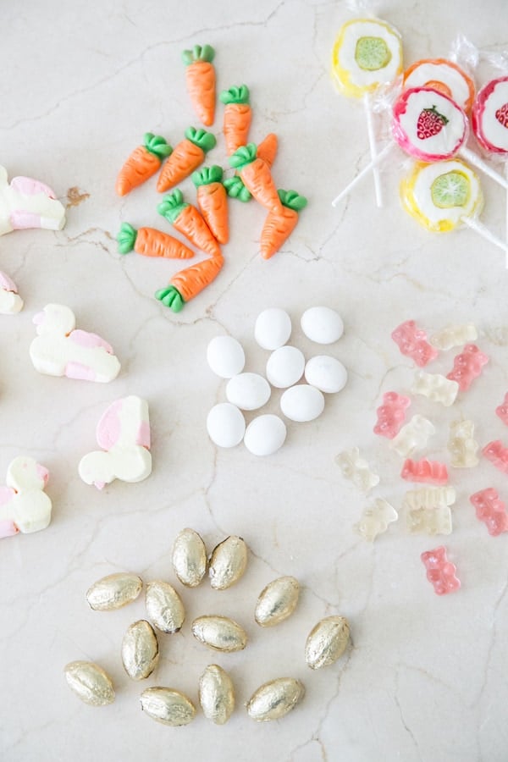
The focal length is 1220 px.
**How wide do my fingers need to spread to hold the lollipop stick at [372, 147]? (Unit: mm) Just the number.**
4

**Which is larger when measured along its greatest length, the marzipan carrot at [201, 81] or the lime slice design lollipop at [366, 68]?**
lime slice design lollipop

**What is the real-world size of the pink gummy bear at [440, 571] at its longest? (Unit: mm) Just the number.**
21

**Edge to edge, how wide is the pink gummy bear at [440, 571]? (Unit: mm) Just the number.**
14

**Looking at the picture, what's the actual width of the marzipan carrot at [201, 81]? (Unit: mm) Just the number.**
14

**Distance of the lime slice design lollipop at [366, 68] relative to the marzipan carrot at [201, 81]? (Unit: mm) Just the number.**
81

